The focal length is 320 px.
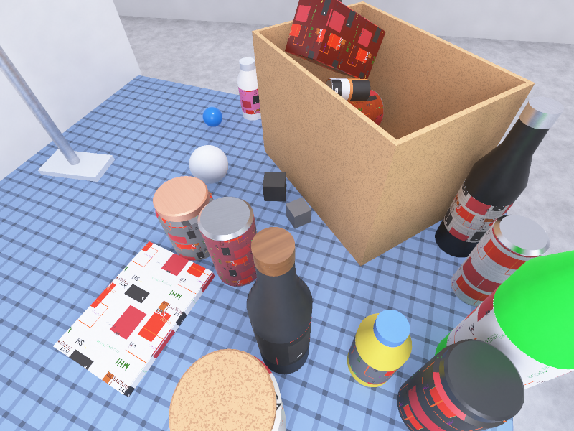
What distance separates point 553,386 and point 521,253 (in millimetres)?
930

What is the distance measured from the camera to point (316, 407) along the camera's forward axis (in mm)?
359

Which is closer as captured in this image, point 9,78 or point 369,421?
point 369,421

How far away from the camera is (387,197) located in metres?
0.359

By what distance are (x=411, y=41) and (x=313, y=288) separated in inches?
14.94

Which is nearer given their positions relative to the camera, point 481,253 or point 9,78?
point 481,253

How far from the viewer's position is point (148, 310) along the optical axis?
1.380 ft

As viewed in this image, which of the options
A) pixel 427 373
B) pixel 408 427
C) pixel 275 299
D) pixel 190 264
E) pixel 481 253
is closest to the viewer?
pixel 275 299

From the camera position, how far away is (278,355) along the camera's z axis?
0.322m

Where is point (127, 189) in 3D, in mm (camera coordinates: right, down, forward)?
(-286, -46, 578)

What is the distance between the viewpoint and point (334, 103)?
1.165 ft

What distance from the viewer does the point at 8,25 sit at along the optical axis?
0.550 meters

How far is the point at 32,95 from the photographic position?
49.9cm

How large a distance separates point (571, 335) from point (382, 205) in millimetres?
196

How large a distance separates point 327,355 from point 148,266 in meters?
0.276

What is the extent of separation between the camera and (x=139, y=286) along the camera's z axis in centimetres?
44.3

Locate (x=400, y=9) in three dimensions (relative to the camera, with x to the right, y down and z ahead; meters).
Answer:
(0.811, -1.466, 2.301)
